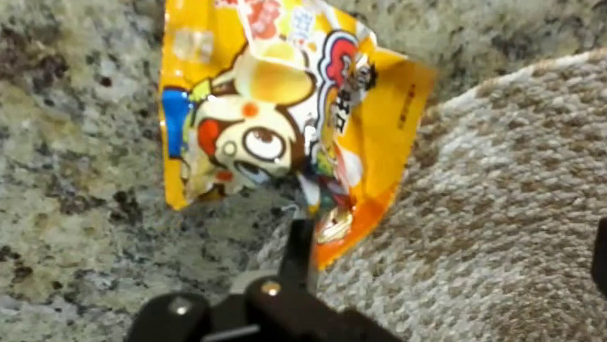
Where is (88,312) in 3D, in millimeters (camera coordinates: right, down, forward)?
(-95, 63, 239)

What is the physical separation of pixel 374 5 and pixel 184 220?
0.116m

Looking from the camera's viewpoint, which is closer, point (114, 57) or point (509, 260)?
point (114, 57)

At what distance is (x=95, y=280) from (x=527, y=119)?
19.9 cm

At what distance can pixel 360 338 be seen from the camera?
0.292 feet

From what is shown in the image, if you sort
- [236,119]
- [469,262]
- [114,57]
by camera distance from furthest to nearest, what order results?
1. [469,262]
2. [114,57]
3. [236,119]

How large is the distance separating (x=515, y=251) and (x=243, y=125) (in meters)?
0.170

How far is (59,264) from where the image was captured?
0.734 feet

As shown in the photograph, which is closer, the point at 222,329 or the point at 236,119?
the point at 222,329

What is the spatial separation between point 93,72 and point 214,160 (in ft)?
0.191

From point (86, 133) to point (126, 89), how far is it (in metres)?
0.023

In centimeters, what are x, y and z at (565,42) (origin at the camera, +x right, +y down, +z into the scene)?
(10.8, -5.3, 20.3)

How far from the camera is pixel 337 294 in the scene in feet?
0.825

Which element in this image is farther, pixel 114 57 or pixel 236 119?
pixel 114 57

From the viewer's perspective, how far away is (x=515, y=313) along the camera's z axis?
282 millimetres

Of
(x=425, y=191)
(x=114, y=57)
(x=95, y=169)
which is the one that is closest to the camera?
(x=114, y=57)

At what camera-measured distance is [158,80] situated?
0.190 m

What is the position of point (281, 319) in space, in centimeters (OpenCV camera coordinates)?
(-0.4, 3.0, 10.4)

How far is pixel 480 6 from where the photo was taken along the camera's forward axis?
191mm

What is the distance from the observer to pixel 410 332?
0.903 feet

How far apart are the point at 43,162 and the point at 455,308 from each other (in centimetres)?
20.6

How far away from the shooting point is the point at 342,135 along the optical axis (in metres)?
0.175

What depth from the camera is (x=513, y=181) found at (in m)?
0.232
